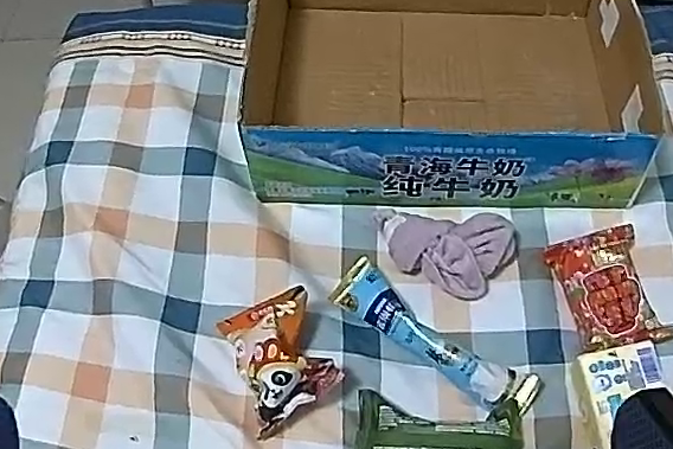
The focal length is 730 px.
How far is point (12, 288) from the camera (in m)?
0.605
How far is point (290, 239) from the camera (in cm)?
60.4
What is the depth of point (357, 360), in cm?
53.1
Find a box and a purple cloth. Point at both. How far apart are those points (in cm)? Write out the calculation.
Box: pixel (414, 63), depth ≈ 70.2 cm
Purple cloth: pixel (454, 255), depth ≈ 56.1 cm
Difference across the image ≈ 17.3 cm
Depth difference = 70.2 - 56.1 = 14.1 cm
Straight-line distance = √(difference across the image² + depth difference²) = √(17.3² + 14.1²) = 22.3 cm
